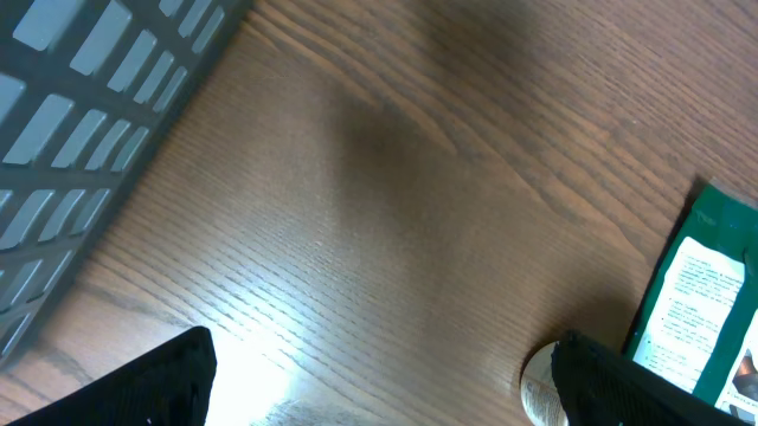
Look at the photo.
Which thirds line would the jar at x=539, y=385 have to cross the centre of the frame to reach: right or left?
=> Left.
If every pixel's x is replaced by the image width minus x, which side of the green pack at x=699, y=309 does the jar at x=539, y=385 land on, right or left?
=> Right.
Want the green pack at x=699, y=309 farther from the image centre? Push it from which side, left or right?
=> Left.
